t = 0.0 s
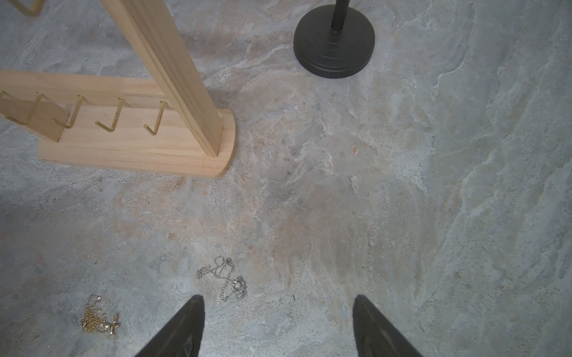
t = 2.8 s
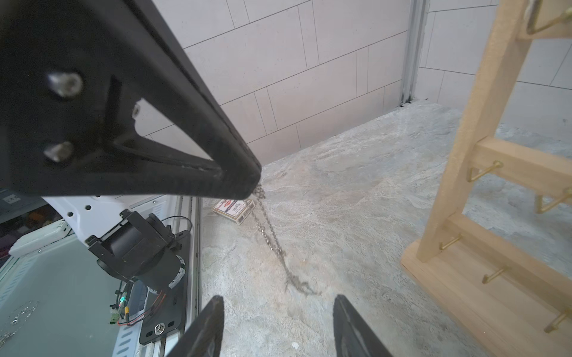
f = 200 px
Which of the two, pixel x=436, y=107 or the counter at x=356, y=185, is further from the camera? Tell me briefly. Pixel x=436, y=107 is further.
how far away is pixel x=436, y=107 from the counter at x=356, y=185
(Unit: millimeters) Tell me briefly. Roughly 369 mm in a straight line.
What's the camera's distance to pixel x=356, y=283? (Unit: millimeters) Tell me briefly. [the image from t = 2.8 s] Somewhere near 296 mm.
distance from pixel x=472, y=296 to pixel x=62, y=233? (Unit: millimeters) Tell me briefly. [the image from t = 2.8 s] I'd say 947 mm.
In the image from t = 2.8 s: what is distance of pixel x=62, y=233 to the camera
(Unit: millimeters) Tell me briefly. Depth: 598 mm.
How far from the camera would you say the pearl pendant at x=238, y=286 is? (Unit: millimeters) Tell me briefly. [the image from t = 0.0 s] I'd estimate 218 mm.
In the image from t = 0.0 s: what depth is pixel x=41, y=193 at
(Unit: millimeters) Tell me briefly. Somewhere near 256 mm.
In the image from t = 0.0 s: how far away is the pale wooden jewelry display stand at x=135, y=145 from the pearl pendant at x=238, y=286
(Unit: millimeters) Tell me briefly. Best guess: 207 mm.
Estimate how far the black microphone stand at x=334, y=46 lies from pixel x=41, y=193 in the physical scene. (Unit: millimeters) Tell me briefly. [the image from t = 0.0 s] Around 431 mm.
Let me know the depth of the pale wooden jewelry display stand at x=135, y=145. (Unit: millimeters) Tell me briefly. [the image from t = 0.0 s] It's roughly 256 mm from the lens.
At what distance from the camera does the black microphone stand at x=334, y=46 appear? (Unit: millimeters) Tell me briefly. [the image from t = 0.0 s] Roughly 285 mm.
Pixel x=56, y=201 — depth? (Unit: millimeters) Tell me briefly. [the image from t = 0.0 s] Looks like 253 mm.
